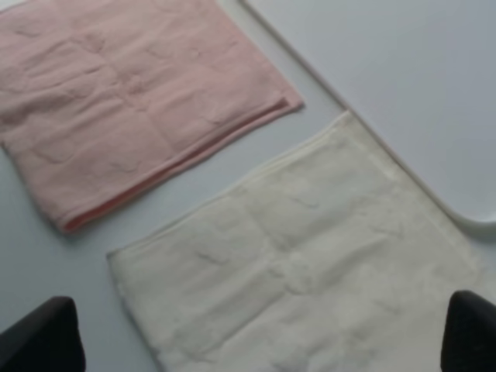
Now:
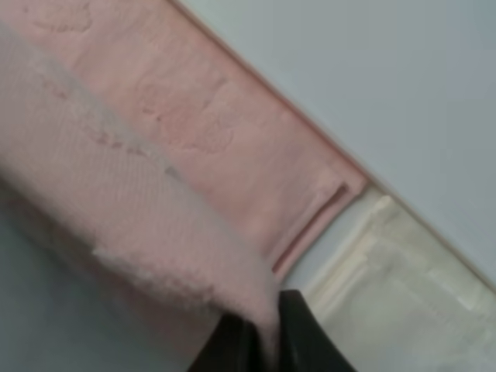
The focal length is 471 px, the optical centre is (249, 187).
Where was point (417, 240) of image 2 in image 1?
[363, 137]
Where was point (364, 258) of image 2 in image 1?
[328, 138]
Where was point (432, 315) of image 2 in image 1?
[362, 172]
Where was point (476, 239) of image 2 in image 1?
[400, 143]
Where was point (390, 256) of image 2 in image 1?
[344, 140]
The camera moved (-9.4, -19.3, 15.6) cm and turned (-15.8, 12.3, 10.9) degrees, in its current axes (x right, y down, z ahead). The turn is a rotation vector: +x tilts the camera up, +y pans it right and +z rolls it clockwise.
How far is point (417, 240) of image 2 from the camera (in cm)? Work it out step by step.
Same point in image 1: (363, 137)
Lens distortion: small
Without the rotation = (363, 137) rotated by (15.8, -12.3, -10.9) degrees = (239, -11)
Shift in y = -11 - 240 = -251 px
Pixels from centre = -11 - 187 = -198 px
Depth = (focal length × move down - pixels from centre × move ahead) / shift = (471 × (-19.3) - (-198) × 15.6) / (-251) = (-9090.3 - (-3088.8)) / (-251) = -6001.5 / (-251) = 23.9 cm
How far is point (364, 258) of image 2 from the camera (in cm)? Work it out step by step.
Same point in image 1: (328, 138)
Lens distortion: small
Without the rotation = (328, 138) rotated by (15.8, -12.3, -10.9) degrees = (204, -5)
Shift in y = -5 - 258 = -263 px
Pixels from centre = -5 - 187 = -192 px
Depth = (focal length × move down - pixels from centre × move ahead) / shift = (471 × (-19.3) - (-192) × 15.6) / (-263) = (-9090.3 - (-2995.2)) / (-263) = -6095.1 / (-263) = 23.2 cm
